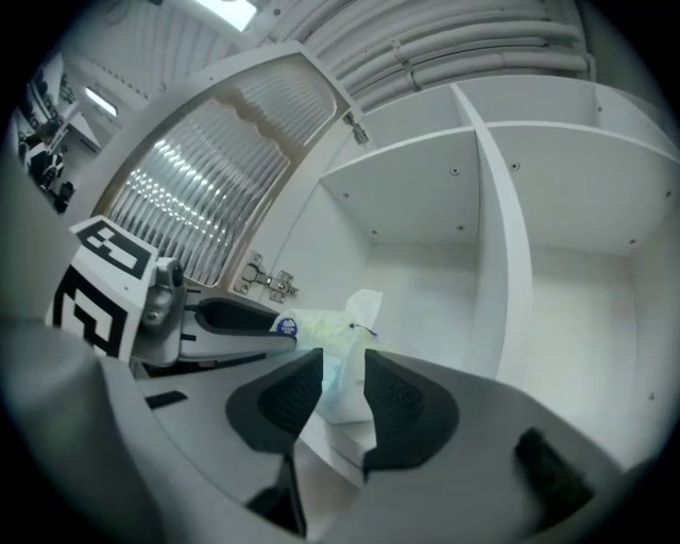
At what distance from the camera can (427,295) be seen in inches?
12.38

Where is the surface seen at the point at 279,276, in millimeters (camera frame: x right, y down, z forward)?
(-100, 8, 248)

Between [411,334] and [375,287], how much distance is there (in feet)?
0.469

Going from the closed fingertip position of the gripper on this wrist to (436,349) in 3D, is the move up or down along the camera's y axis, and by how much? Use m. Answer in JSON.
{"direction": "down", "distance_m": 0.094}

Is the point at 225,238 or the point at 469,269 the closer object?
the point at 225,238

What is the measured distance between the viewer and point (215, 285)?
0.180 metres

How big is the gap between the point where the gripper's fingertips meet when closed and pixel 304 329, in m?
0.051

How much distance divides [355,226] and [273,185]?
0.221 m

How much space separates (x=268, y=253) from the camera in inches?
9.15

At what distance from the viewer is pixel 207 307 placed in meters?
0.124

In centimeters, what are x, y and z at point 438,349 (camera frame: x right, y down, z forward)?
(18.2, 14.7, 26.1)

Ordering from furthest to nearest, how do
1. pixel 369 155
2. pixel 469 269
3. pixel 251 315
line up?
pixel 469 269 > pixel 369 155 > pixel 251 315

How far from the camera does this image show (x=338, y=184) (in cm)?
29.0

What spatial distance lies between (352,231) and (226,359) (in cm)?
35.3

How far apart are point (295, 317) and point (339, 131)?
0.426 meters

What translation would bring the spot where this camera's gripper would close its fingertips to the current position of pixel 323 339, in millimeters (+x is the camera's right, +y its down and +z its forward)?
(-10, 9, 33)

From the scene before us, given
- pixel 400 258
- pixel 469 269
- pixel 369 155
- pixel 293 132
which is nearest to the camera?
pixel 369 155

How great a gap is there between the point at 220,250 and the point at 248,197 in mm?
87

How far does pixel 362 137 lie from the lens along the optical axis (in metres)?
0.372

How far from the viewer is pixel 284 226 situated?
0.819ft

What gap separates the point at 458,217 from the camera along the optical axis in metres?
0.247

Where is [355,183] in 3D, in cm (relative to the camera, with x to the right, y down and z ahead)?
(2.4, -16.4, 27.4)

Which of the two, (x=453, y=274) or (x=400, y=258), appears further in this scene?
(x=400, y=258)

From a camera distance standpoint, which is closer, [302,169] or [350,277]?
[302,169]

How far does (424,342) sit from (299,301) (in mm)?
255

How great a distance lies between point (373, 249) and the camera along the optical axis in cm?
44.8

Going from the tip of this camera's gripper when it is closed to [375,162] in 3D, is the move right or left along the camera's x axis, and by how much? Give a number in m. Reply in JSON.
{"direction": "right", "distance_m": 0.059}
